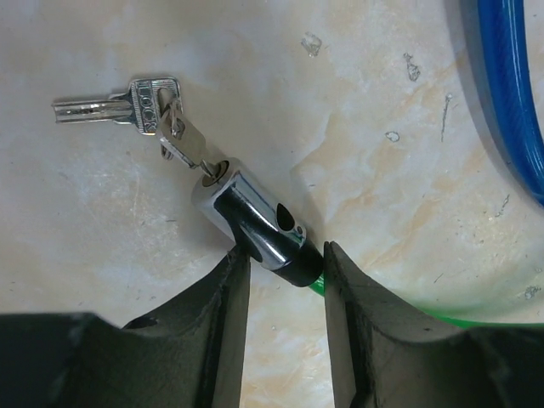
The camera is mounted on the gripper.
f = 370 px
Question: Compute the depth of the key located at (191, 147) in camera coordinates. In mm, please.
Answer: It's about 123mm away.

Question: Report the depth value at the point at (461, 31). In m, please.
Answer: Somewhere near 0.127m.

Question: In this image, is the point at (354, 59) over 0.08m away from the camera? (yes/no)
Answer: Yes.

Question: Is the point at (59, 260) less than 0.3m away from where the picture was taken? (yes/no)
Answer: Yes.

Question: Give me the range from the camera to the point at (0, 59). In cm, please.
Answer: Its depth is about 11.2cm.

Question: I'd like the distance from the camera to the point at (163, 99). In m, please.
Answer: Roughly 0.123m from the viewpoint.

